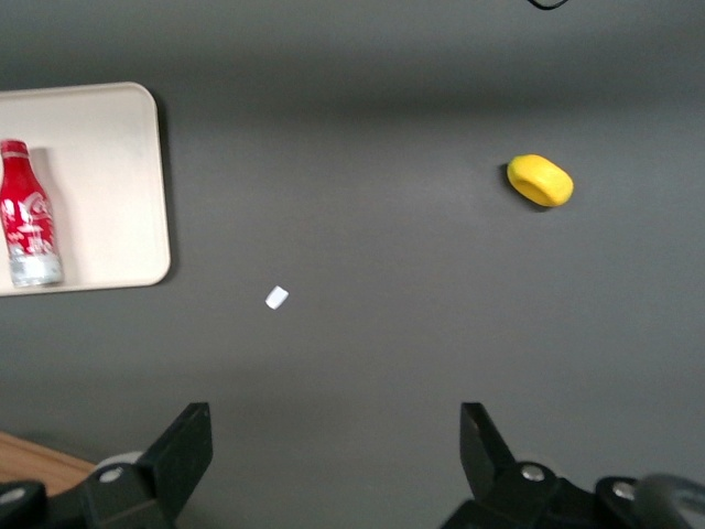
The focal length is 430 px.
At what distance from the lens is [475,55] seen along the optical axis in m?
0.565

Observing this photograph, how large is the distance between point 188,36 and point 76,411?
0.538 meters

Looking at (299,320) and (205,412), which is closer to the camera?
(205,412)

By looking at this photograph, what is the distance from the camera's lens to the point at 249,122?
573 millimetres

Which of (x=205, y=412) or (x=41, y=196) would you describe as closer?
(x=205, y=412)

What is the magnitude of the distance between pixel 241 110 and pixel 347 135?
14.7 centimetres

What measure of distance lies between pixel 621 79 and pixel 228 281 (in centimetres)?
59.2

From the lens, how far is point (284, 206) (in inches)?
22.68

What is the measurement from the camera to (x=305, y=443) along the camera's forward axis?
58.5cm

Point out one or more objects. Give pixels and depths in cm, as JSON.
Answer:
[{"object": "tray", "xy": [121, 186], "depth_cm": 57.6}]

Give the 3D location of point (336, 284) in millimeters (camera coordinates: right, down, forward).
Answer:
(-28, 27, 578)

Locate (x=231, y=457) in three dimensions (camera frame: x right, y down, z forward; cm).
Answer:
(-17.4, 26.7, 58.4)

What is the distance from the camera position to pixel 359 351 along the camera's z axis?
580 millimetres

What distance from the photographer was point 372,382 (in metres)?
0.581

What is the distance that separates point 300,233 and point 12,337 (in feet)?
1.397

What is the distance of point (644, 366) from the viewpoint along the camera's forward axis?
569 millimetres

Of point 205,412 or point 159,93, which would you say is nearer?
point 205,412

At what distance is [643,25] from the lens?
0.558 meters
